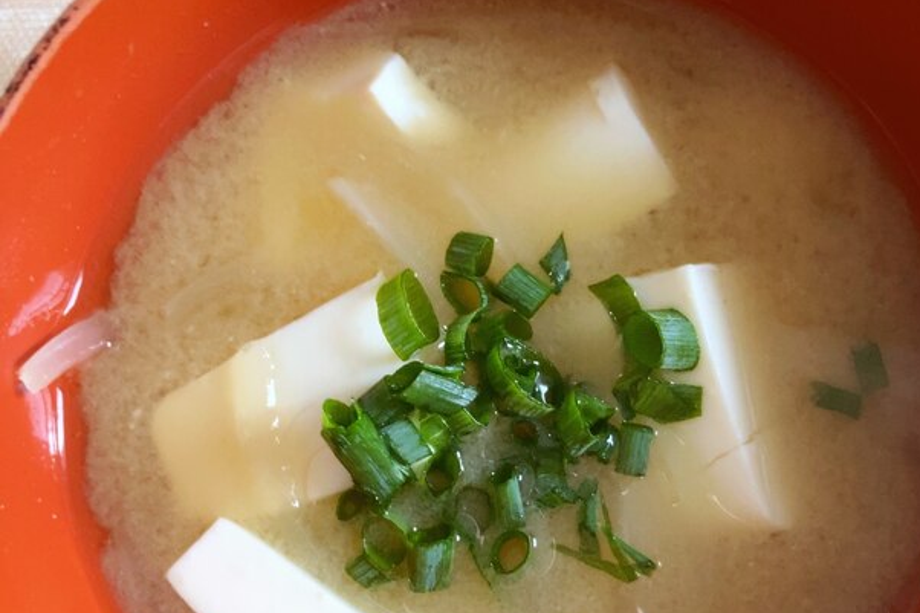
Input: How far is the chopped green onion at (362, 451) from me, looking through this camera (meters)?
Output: 0.185 m.
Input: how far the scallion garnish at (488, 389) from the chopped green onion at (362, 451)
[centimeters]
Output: 1.5 cm.
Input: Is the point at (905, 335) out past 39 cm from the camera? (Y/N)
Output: N.
